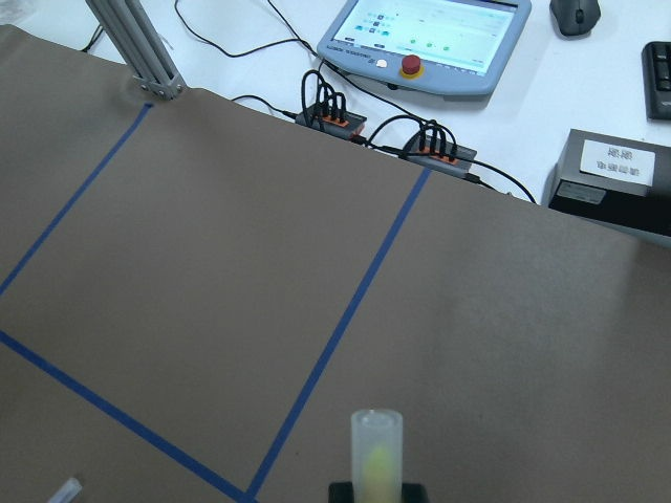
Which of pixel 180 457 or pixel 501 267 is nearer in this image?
pixel 180 457

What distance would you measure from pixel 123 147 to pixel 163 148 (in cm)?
6.0

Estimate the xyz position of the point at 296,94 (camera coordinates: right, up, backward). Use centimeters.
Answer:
(-6.5, 25.7, -80.2)

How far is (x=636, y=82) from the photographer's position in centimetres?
71.1

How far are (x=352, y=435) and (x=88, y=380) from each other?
45.2 cm

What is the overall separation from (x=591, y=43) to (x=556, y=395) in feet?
1.931

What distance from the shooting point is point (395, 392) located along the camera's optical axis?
465 millimetres

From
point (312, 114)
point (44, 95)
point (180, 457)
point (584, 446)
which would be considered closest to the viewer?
point (584, 446)

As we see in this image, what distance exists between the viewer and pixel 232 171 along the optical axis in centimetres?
61.5

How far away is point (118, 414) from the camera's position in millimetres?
494

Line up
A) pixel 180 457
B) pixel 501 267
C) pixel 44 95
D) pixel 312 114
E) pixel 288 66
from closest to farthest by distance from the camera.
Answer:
pixel 180 457 → pixel 501 267 → pixel 312 114 → pixel 44 95 → pixel 288 66

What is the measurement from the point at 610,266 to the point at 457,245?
152 millimetres

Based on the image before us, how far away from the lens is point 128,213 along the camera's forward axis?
2.001ft

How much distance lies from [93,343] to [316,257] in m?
0.264

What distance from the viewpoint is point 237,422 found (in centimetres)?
47.4

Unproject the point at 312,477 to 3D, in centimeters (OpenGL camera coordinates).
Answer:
(-2.1, -20.8, -44.2)

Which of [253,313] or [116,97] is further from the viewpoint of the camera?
[116,97]

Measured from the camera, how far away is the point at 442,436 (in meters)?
0.442

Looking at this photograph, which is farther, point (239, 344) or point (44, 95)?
point (44, 95)

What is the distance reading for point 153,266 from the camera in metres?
0.569

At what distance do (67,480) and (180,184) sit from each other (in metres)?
0.348

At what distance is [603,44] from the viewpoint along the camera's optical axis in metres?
0.751

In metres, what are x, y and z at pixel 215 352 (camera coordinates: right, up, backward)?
(-0.127, -0.109, -0.510)
